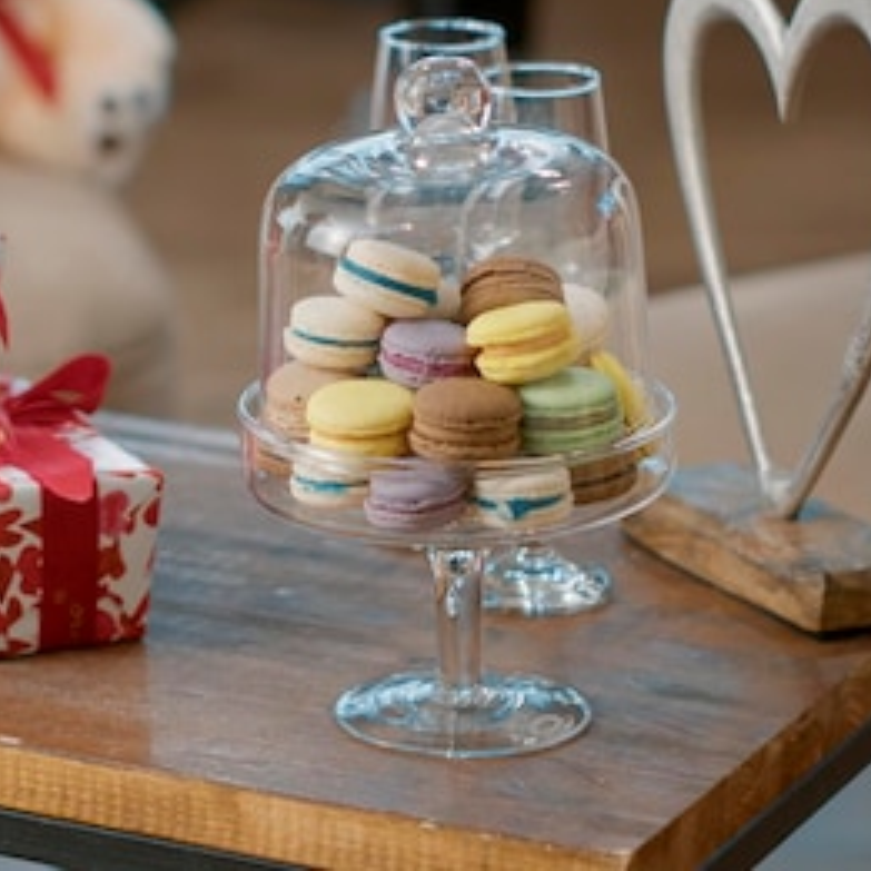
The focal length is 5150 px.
The width across the glass cloche dome at 455,328 works out to 0.16 metres.
The range from the camera to the glass cloche dome at 455,328 is 2.12 metres.
